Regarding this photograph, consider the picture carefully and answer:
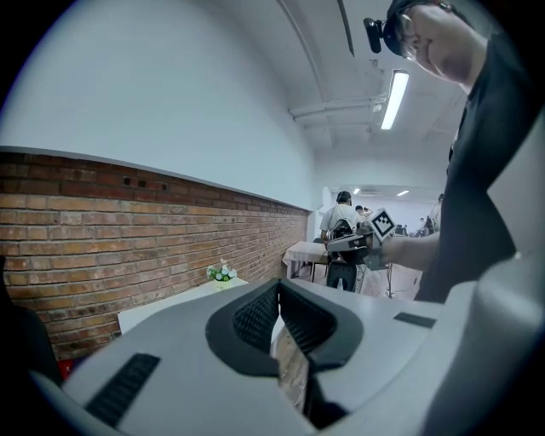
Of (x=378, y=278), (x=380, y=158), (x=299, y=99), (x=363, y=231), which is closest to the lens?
(x=363, y=231)

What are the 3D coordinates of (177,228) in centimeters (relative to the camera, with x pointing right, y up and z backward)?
(-56.2, -6.9, -64.2)

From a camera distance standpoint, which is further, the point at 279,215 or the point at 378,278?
the point at 378,278

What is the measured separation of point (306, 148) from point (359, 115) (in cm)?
126.6

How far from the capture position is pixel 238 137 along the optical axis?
841mm

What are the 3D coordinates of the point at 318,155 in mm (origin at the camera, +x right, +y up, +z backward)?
(1228, 1700, -3257)

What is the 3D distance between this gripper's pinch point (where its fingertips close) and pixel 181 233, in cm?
78.9

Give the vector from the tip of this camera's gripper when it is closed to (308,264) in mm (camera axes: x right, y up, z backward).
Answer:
(840, -1131, -2913)

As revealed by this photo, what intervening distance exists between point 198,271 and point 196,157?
712 mm

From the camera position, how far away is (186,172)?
550 millimetres

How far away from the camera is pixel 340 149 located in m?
3.034

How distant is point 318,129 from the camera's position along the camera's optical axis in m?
2.469

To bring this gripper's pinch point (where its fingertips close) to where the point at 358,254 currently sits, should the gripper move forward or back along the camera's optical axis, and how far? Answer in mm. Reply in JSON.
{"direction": "forward", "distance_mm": 217}

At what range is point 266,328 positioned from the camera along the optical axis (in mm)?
82

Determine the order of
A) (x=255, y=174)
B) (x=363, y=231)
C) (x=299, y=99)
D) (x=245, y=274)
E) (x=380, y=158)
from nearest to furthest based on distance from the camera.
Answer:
(x=363, y=231) → (x=255, y=174) → (x=245, y=274) → (x=299, y=99) → (x=380, y=158)

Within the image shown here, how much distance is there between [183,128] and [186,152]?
13.4cm

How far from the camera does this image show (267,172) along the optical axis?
122.9cm

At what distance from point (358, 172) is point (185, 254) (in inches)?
145.04

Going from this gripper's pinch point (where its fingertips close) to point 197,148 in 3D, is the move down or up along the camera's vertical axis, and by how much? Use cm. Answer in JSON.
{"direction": "up", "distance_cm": 42.1}

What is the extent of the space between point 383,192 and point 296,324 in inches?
187.99

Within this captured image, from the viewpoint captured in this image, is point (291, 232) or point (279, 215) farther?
point (291, 232)

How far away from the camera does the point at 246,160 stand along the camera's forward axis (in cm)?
94.3

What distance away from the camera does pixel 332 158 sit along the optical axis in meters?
3.112

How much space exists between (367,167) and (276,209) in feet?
9.127

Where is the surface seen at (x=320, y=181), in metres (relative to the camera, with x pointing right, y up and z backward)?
(1.209, 0.918, -3.203)

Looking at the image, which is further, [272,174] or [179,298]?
[272,174]

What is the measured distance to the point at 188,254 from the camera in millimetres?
701
